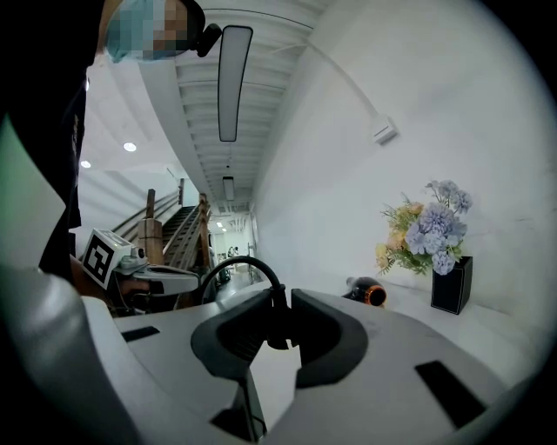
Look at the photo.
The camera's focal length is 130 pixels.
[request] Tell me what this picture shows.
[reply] It shows a gripper's view of a white indoor space with a flower arrangement on the right, and a masked person and a staircase on the left.
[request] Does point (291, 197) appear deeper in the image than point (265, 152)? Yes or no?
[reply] No
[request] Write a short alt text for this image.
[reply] A wide-angle view past a dark gripper shows a white room with a vase of flowers, a staircase and a person at the left.
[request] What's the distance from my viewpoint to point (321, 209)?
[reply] 84.7 cm
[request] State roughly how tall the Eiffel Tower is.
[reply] About 330 metres
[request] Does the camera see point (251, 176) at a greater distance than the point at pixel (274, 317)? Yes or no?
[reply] Yes
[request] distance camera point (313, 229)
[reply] 95.2 cm
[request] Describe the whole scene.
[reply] A fisheye camera looks past a dark two-fingered gripper into a bright room with white walls and a long ceiling light. On the right, purple and yellow flowers stand in a black vase on a white surface, with a dark and orange rounded object nearby. On the left, a person in a face mask leans into view beside a device with a black and white square marker, and a staircase rises in the background.
